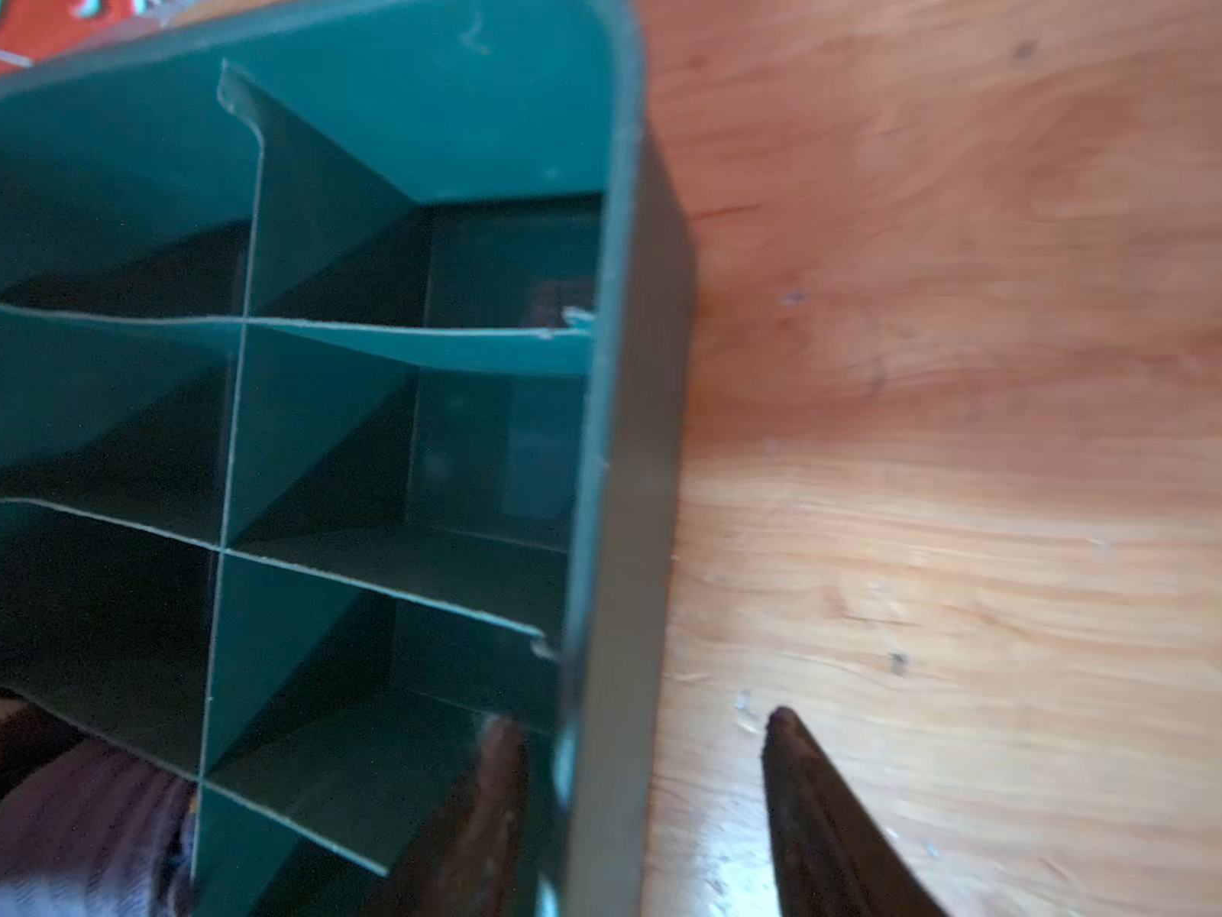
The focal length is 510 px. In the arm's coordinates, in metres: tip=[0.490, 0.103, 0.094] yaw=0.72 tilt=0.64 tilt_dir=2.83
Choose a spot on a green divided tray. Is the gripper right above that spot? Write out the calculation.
Green divided tray: at (417, 409)
Where the gripper would land: (725, 628)
Error right in the image ≈ -0.119 m
Error up in the image ≈ 0.072 m
Image right, in the arm's axes = (cos(yaw), sin(yaw)) = (cos(0.72), sin(0.72)) = (0.752, 0.659)
Image up, in the arm's axes = (-sin(yaw), cos(yaw)) = (-0.659, 0.752)
Move = error right * image right + error up * image up = -0.119 * (0.752, 0.659) + 0.072 * (-0.659, 0.752) = (-0.137, -0.024) m
New position = tip + move = (0.490, 0.103) + (-0.137, -0.024) = (0.353, 0.079) m
Distance to move = sqrt((-0.137)^2 + (-0.024)^2) = 0.139 m
Lined up (within 0.02 m)? 0.139 >= 0.02, so no
